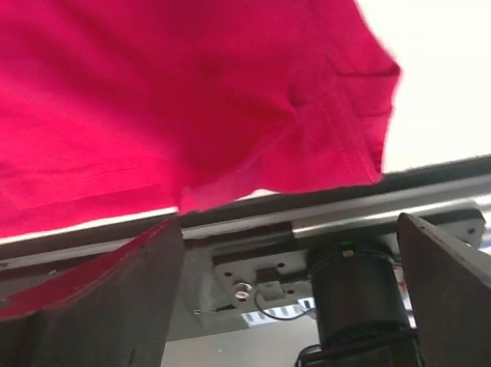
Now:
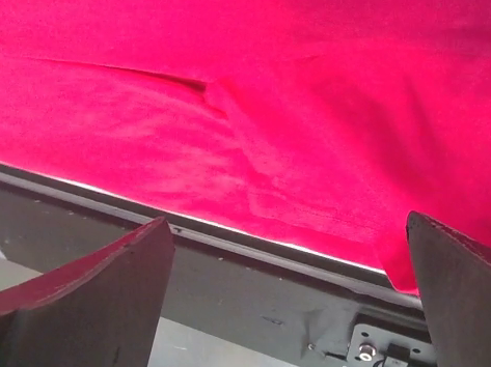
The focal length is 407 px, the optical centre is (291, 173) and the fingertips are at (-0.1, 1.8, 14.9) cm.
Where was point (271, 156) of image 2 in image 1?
out of view
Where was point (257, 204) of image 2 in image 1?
[19, 196]
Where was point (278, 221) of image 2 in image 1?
[55, 204]
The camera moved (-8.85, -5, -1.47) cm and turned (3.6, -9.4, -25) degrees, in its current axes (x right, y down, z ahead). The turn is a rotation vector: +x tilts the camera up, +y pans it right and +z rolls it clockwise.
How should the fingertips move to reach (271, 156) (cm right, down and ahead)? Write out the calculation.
Same point in image 1: out of view, so can't triangulate
Depth ≈ 23.9 cm
Right of the camera = (x - centre x) × depth / focal length = (271 - 291) × 23.9 / 407 = -1.2 cm
Down from the camera = (y - centre y) × depth / focal length = (156 - 173) × 23.9 / 407 = -1.0 cm
From the fingertips = (right, down, depth) - fingertips = (-1.2, -1.0, 23.9) - (-0.1, 1.8, 14.9) = (-1.1, -2.8, 9.0) cm
Between the fingers? no
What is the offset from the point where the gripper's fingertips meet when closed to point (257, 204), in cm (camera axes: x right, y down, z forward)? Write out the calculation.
Same point in image 1: (19, 196)
Lens distortion: small
With the camera's turn undone = (19, 196) rotated by (-3.6, 9.4, 25) degrees = (114, 125)
Shift in x = 114 - 257 = -143 px
Pixels from centre = 114 - 291 = -177 px
Depth = (focal length × move right - pixels from centre × move ahead) / shift = (407 × (-8.85) - (-177) × (-1.47)) / (-143) = (-3601.95 - 260.19) / (-143) = -3862.14 / (-143) = 27.0 cm
Right of the camera = (x - centre x) × depth / focal length = (257 - 291) × 27.0 / 407 = -2.3 cm
Down from the camera = (y - centre y) × depth / focal length = (204 - 173) × 27.0 / 407 = 2.1 cm
From the fingertips = (right, down, depth) - fingertips = (-2.3, 2.1, 27.0) - (-0.1, 1.8, 14.9) = (-2.2, 0.3, 12.1) cm
Between the fingers? no
